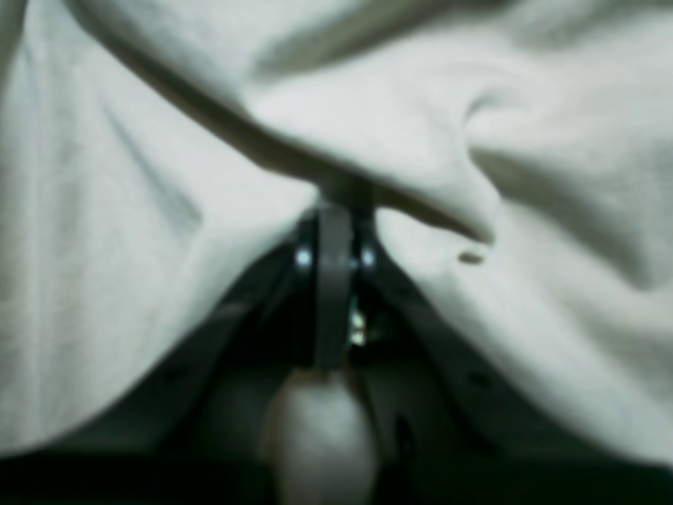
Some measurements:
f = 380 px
| measured depth of the fabric at pixel (319,189) | 12.4 cm. |
| distance from camera to the spot at (352,227) | 10.5 cm. |
| sensor-to-spot at (385,204) distance | 12.1 cm. |
| camera-to-spot at (348,257) distance | 9.8 cm. |
| the spot at (90,336) depth estimate | 12.2 cm. |
| viewer distance to the spot at (564,231) | 11.9 cm. |
